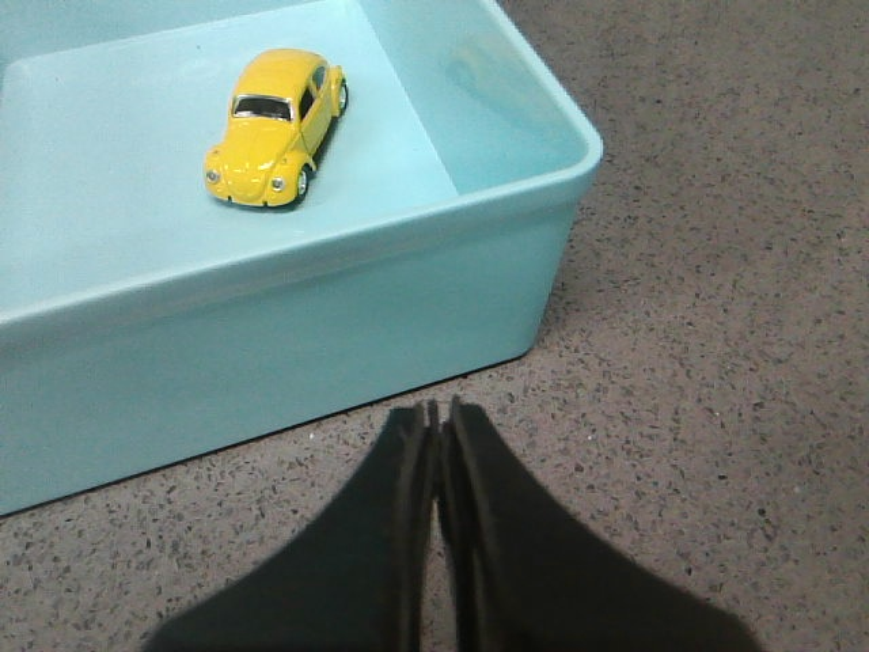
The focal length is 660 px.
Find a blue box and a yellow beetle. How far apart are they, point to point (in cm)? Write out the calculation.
Blue box: pixel (179, 325), depth ≈ 17.9 cm
Yellow beetle: pixel (288, 95), depth ≈ 31.4 cm
Offset across the image ≈ 10.2 cm
Depth offset = 31.4 - 17.9 = 13.5 cm
Straight-line distance = √(offset across the image² + depth offset²) = √(10.2² + 13.5²) = 16.9 cm
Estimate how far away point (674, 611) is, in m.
0.061
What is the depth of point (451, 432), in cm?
11.3
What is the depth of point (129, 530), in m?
0.229
